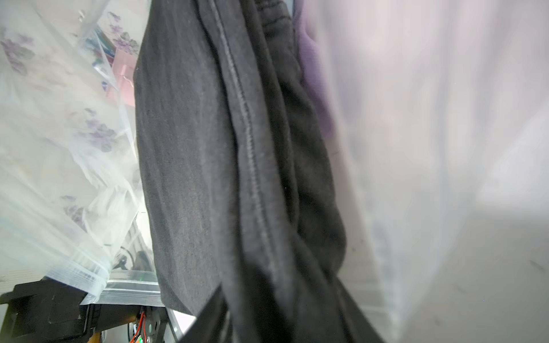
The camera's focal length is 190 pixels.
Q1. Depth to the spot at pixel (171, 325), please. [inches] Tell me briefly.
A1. 10.1 inches.

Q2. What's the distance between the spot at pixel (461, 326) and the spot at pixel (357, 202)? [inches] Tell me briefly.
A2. ~2.4 inches

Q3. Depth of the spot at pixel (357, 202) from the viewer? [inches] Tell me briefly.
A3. Close to 4.5 inches.

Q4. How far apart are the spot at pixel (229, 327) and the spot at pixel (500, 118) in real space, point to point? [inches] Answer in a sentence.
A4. I get 5.2 inches.

